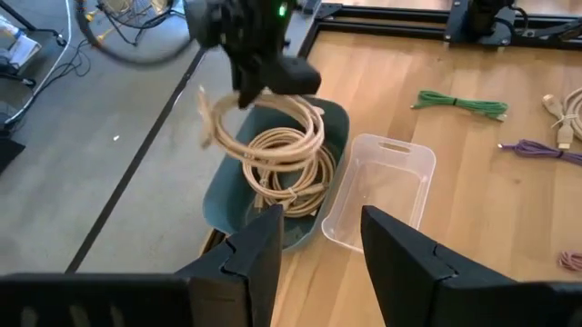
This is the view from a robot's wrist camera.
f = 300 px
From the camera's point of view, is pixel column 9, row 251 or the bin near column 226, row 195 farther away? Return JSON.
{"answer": "pixel column 9, row 251"}
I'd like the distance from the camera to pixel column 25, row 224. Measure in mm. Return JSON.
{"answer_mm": 1886}
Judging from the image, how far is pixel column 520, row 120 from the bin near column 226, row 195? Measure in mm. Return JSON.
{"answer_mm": 568}
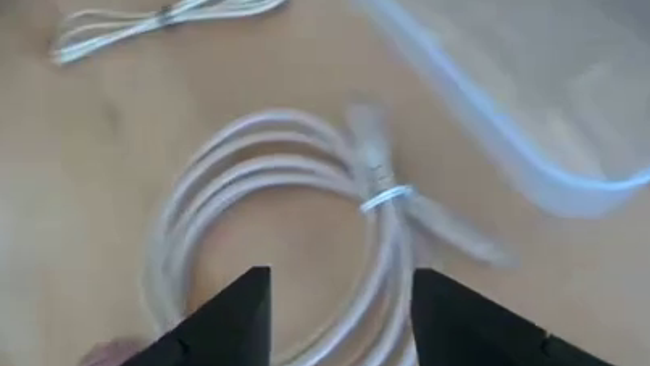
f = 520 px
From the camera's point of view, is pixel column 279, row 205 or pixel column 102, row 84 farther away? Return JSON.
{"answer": "pixel column 102, row 84"}
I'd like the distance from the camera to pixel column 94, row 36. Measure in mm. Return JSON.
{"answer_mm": 358}
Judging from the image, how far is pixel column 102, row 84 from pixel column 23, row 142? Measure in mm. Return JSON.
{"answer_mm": 73}
